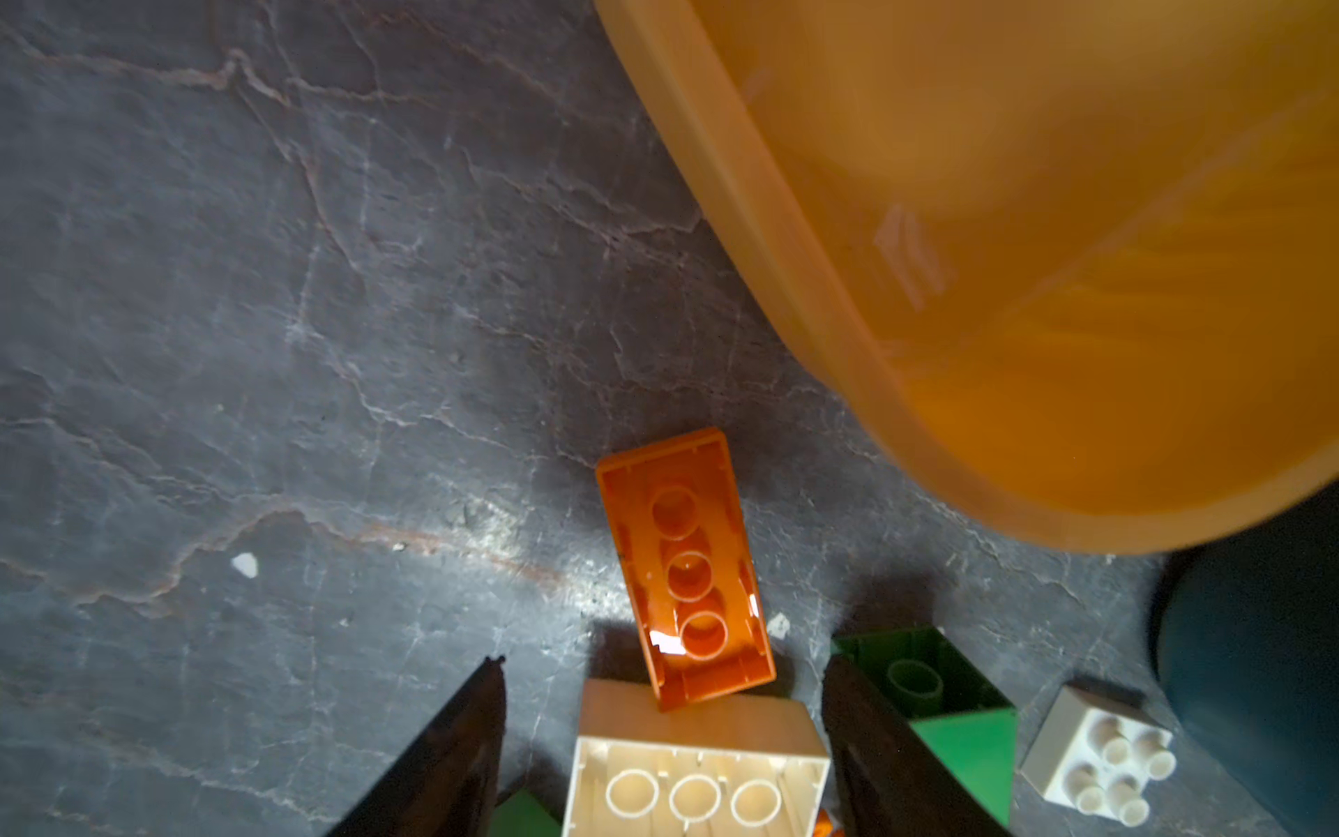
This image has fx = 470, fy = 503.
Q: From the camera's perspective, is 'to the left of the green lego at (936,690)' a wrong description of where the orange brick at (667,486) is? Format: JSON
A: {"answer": "no"}
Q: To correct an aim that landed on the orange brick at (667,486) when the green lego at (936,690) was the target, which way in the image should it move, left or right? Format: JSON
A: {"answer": "right"}
